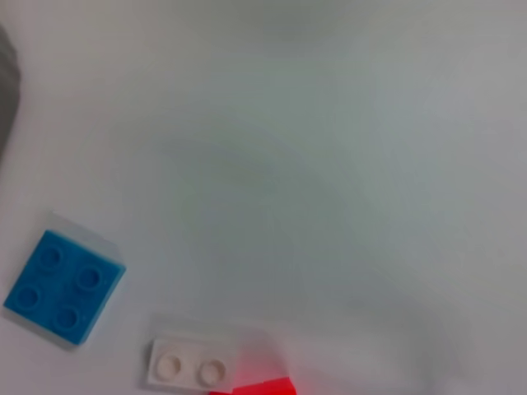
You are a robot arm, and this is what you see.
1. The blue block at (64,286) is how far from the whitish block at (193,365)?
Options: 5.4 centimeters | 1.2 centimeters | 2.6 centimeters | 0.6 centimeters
5.4 centimeters
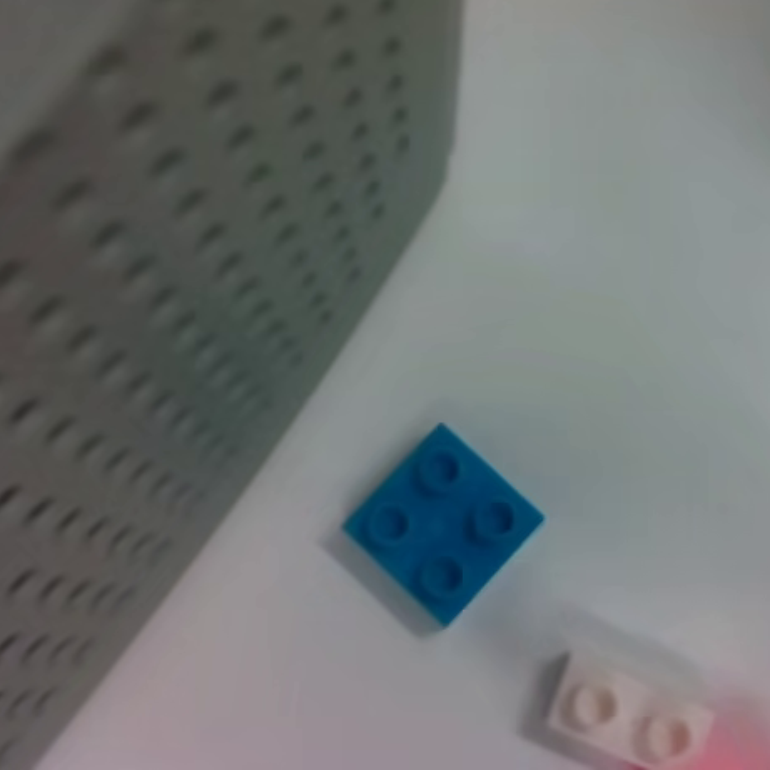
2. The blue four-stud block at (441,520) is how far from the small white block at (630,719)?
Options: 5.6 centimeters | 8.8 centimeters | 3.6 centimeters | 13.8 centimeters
5.6 centimeters
